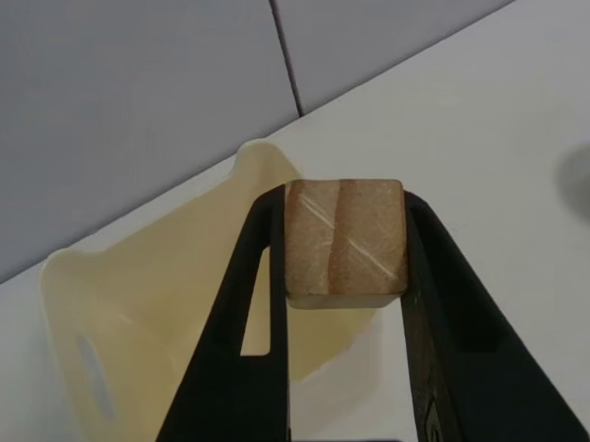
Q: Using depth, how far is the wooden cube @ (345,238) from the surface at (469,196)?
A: 24.6 centimetres
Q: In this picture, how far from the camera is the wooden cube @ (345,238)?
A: 11.2 centimetres
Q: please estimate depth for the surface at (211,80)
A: 32.3 centimetres
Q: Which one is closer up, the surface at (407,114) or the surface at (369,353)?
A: the surface at (369,353)
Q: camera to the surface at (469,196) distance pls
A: 33.3 centimetres
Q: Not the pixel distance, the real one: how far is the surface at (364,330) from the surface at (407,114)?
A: 17.0 centimetres
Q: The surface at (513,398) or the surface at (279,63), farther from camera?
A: the surface at (279,63)
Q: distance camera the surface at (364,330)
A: 30.1 centimetres
